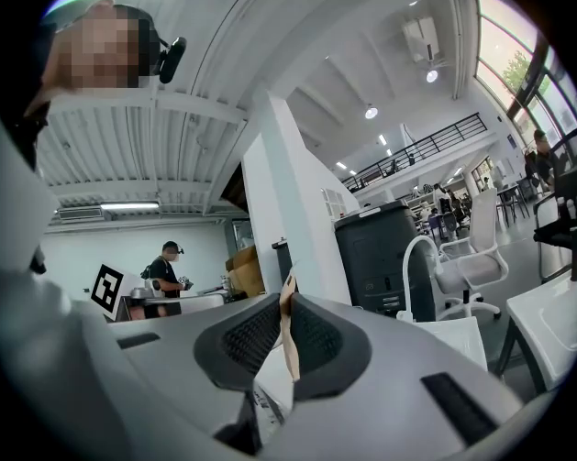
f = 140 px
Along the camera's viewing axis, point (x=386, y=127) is 3.97 m out.
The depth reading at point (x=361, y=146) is 4.86 m.
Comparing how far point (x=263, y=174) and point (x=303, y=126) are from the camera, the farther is point (x=303, y=126).
